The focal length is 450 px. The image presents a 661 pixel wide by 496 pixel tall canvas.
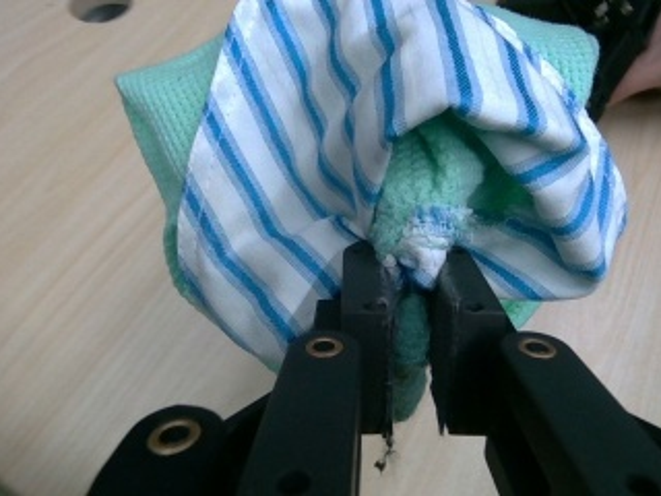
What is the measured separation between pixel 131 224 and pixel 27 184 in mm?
76

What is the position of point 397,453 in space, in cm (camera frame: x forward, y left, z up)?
(23.7, -3.6, -11.0)

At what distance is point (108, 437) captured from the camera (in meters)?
0.239

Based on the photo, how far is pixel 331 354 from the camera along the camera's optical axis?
0.223ft

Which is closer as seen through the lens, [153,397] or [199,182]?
[199,182]

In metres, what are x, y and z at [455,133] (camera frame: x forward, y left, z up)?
(0.088, -0.025, 0.023)

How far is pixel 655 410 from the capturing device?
248mm

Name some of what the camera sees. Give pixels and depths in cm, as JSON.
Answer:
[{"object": "striped cloth", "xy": [267, 207], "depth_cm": 10.0}]

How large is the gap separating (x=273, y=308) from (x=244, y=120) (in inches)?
1.59

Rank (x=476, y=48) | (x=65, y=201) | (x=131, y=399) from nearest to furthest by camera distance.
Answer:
(x=476, y=48) < (x=131, y=399) < (x=65, y=201)

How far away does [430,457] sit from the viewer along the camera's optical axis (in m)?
0.236

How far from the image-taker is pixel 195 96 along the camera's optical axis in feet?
0.332

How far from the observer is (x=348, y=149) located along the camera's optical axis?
0.308ft

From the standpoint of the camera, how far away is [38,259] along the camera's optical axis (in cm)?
28.2

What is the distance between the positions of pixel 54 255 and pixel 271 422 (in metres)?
0.278

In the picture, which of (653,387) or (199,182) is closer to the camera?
(199,182)

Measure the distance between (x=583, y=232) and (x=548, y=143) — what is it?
0.80 inches

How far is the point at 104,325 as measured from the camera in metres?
0.264
